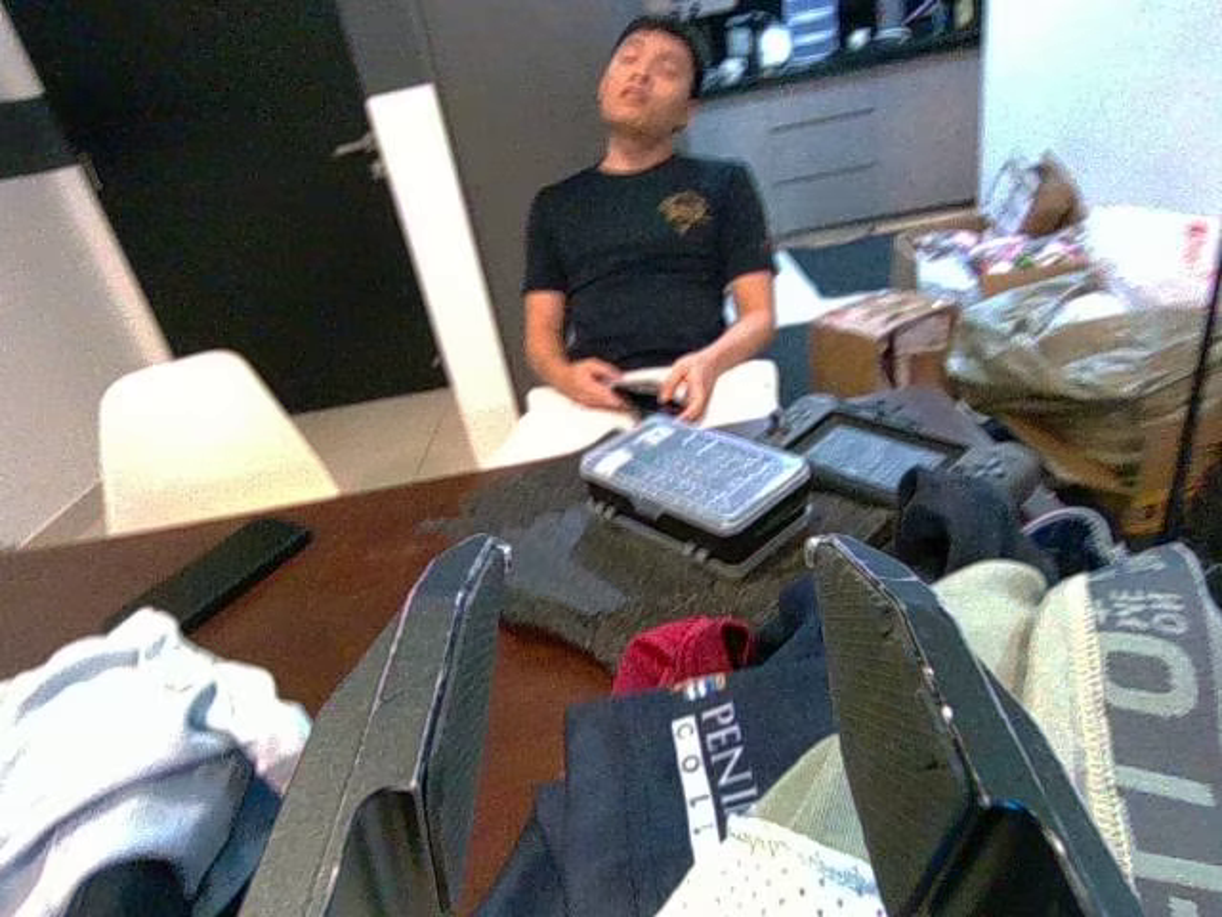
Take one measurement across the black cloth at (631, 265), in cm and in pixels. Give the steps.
Real span ≈ 42.0 cm
Endpoints: (524, 282), (768, 245)
Apparent span = √((768 − 524)² + (282 − 245)²) = 247 px
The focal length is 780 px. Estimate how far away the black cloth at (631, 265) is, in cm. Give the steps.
Distance = focal length × real span ÷ apparent span = 780 × 42.0 ÷ 247 = 132.6 cm
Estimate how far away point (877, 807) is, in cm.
8.8
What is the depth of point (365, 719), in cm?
7.3
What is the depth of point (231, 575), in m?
0.648
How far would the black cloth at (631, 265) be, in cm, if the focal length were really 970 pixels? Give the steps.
Distance = focal length × real span ÷ apparent span = 970 × 42.0 ÷ 247 = 164.9 cm
